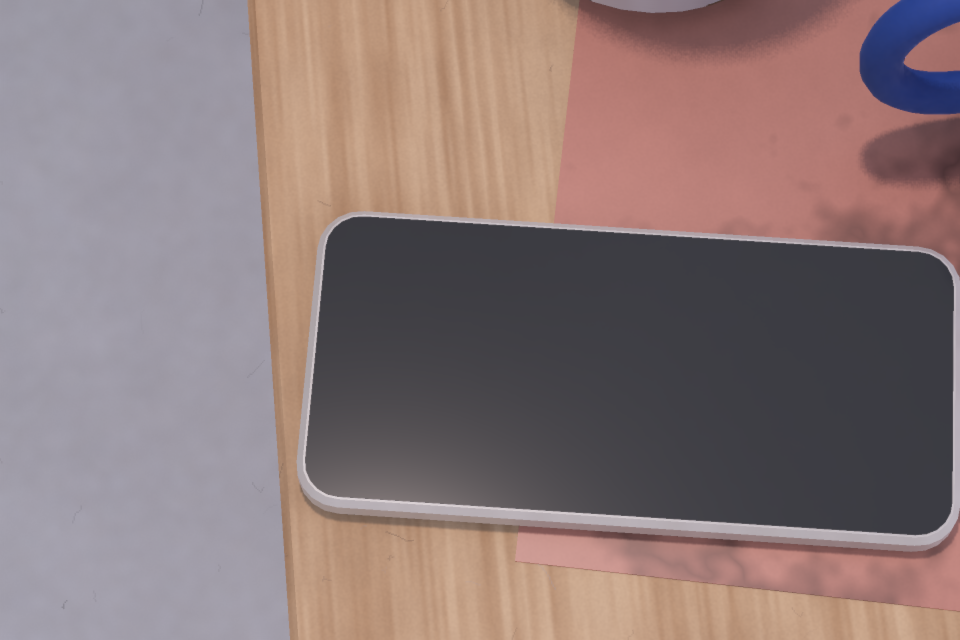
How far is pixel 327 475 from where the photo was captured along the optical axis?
0.594m

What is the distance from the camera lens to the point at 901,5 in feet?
1.869

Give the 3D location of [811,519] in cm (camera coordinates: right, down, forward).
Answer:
(7.4, 4.5, 59.0)

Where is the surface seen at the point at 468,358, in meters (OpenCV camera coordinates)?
(-0.003, 0.009, 0.603)

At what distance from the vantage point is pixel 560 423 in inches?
23.54

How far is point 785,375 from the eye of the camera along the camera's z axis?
60.2cm

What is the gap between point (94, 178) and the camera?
55.05 inches

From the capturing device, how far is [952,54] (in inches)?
25.19

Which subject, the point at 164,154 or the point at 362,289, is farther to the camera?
the point at 164,154

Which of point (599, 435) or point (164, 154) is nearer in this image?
point (599, 435)

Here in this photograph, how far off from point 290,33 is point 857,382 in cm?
16.2

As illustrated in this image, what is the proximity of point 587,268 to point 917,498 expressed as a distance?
92 mm

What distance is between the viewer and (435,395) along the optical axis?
60.0 centimetres

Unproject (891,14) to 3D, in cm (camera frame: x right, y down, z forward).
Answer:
(8.9, -6.6, 57.2)

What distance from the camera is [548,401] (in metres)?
0.600

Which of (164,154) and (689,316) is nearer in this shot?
(689,316)

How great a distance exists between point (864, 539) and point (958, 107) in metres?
0.103

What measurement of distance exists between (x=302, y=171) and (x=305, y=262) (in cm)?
2.3

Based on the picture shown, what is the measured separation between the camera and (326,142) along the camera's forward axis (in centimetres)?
63.2

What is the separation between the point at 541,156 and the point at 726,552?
0.349ft

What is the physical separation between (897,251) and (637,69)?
3.08 inches
